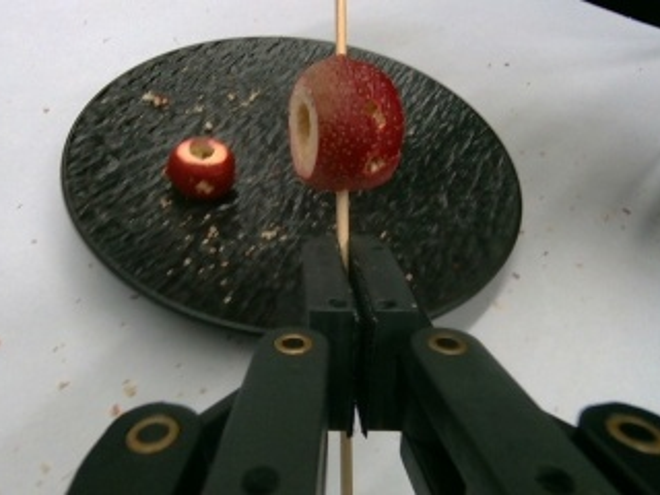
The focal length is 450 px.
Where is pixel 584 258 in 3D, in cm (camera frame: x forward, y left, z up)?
(22.2, -12.1, -0.5)

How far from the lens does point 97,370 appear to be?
0.150m

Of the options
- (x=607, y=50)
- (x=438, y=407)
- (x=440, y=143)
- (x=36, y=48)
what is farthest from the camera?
(x=607, y=50)

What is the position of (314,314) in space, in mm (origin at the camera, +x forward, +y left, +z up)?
(78, 3, -12)

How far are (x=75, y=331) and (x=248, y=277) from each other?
6.7cm

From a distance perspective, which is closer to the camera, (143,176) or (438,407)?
(438,407)

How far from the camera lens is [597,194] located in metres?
0.257

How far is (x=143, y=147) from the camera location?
0.675 ft

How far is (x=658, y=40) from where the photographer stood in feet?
1.341

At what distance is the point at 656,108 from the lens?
0.329 meters

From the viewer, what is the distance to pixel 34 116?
0.755 ft

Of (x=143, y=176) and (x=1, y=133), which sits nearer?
(x=143, y=176)

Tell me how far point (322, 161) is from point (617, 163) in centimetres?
26.4

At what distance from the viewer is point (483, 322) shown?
189 mm

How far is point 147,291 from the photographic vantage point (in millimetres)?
146

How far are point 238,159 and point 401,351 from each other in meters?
0.165

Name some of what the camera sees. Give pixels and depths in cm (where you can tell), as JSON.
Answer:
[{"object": "smaller red fruit", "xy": [201, 166], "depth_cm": 18.3}, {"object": "thin wooden skewer", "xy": [339, 217]}, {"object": "plate", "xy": [436, 207], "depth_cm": 21.1}, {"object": "cored red fruit", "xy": [349, 124], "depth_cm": 7.8}]
